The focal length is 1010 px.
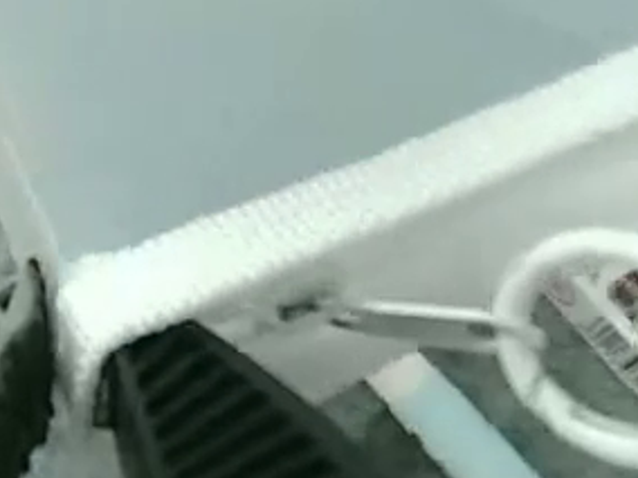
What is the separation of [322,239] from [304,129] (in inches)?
3.25

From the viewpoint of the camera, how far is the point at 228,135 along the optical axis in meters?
0.193

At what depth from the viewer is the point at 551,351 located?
0.694 ft

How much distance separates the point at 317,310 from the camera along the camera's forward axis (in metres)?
0.126

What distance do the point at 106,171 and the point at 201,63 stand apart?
0.104ft

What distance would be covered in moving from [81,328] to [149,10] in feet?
0.375

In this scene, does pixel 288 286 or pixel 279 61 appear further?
pixel 279 61

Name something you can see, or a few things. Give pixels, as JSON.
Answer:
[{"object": "ring", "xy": [594, 344]}]

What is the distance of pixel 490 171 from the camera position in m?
0.125

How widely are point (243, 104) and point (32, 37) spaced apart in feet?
0.152

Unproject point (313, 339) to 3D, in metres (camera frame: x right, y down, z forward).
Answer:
(-0.001, 0.013, 0.130)

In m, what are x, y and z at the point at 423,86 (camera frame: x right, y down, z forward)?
(0.020, -0.030, 0.205)

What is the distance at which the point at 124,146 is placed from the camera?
0.187m

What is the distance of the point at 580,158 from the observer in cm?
13.3

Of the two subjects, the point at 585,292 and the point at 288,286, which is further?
the point at 585,292

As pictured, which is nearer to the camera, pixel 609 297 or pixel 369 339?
pixel 369 339

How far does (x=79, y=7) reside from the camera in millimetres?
205

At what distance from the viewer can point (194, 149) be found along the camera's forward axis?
190 millimetres
